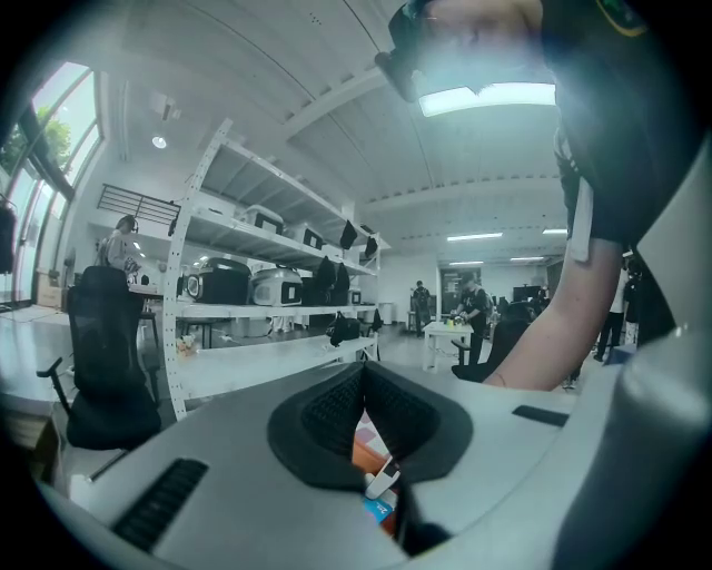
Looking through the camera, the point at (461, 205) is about 2.78m away.
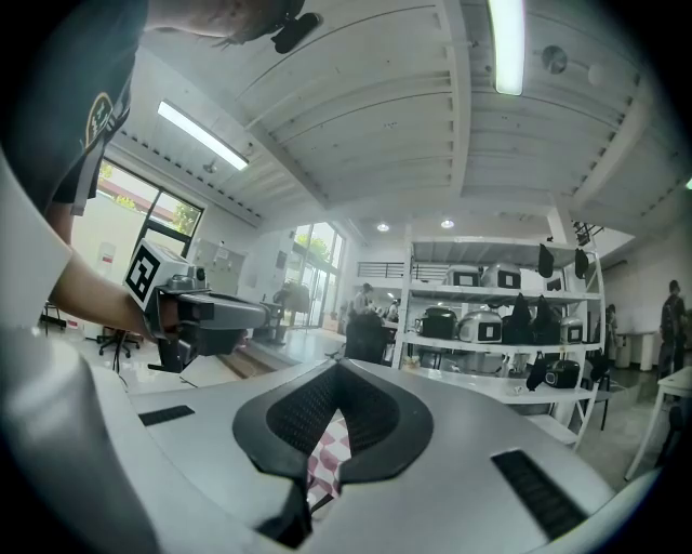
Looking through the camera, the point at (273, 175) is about 2.14m away.
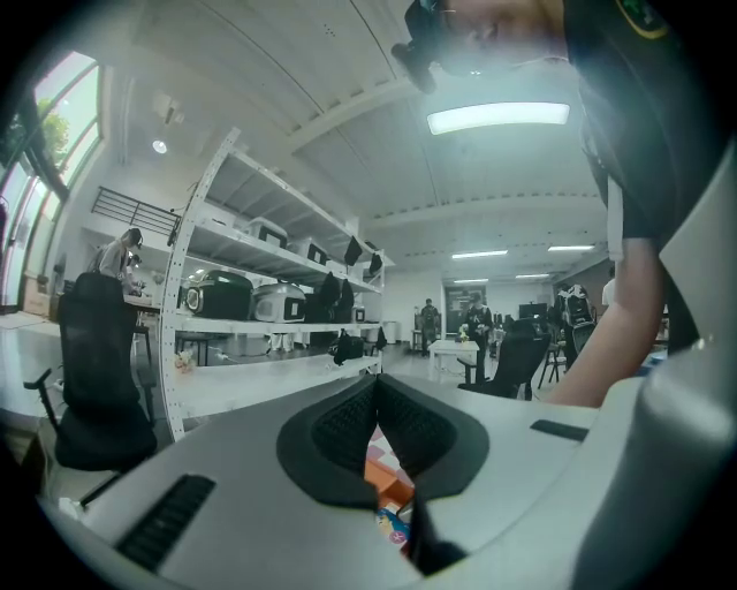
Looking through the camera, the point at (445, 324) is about 5.60m away.
